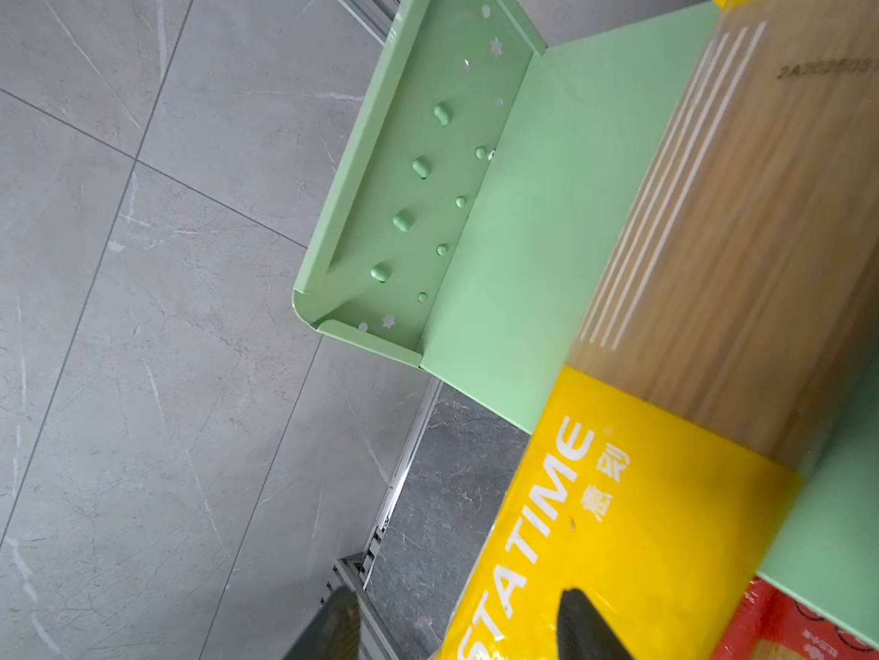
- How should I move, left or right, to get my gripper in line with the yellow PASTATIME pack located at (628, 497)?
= right
